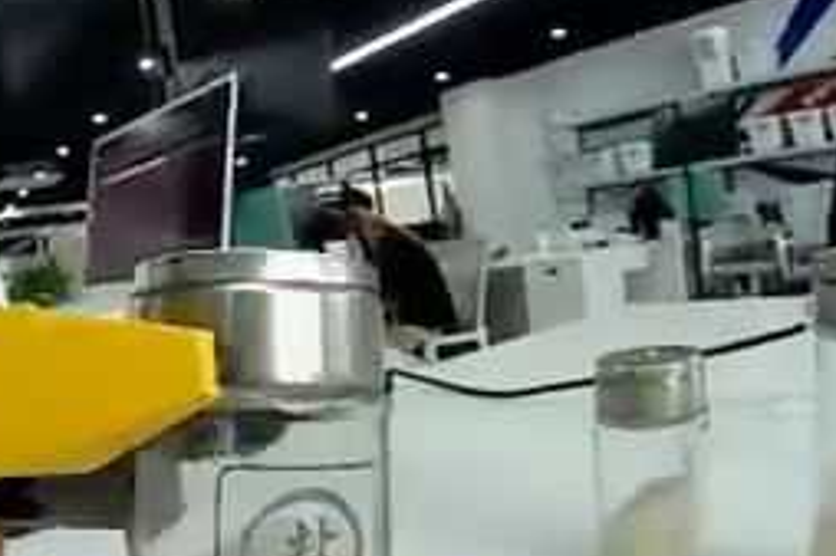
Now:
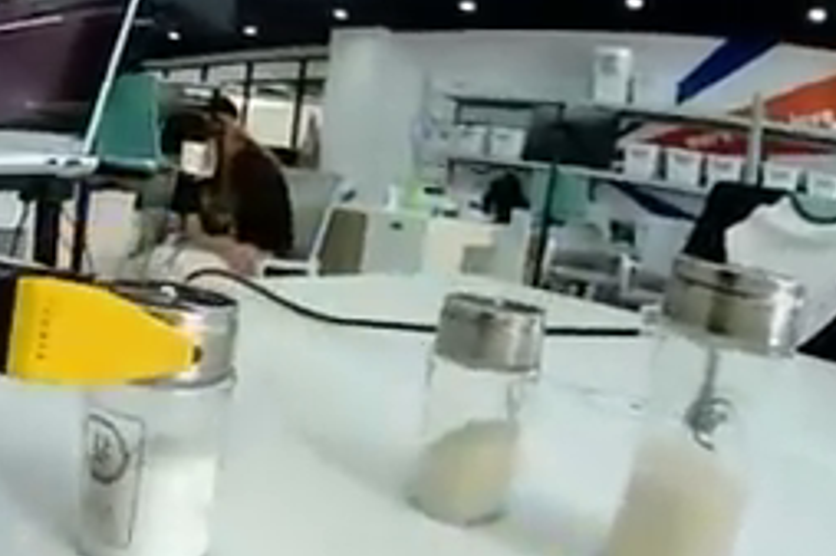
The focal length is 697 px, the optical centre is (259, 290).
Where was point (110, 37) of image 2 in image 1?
[218, 161]
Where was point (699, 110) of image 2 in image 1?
[803, 65]
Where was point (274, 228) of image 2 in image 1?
[434, 306]
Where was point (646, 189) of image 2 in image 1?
[779, 161]
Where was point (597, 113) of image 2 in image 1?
[711, 101]
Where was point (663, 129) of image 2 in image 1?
[776, 97]
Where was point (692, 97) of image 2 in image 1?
[793, 53]
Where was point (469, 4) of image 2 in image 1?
[559, 31]
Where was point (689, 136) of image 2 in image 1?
[803, 95]
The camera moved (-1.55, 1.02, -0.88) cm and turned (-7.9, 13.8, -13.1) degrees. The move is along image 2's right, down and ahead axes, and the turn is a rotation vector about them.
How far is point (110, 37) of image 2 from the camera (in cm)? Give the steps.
In image 1: (218, 161)
Lens distortion: too large to triangulate
Depth ≈ 70.5 cm
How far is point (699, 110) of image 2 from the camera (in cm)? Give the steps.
In image 1: (803, 65)
Lens distortion: too large to triangulate
Depth ≈ 431.3 cm
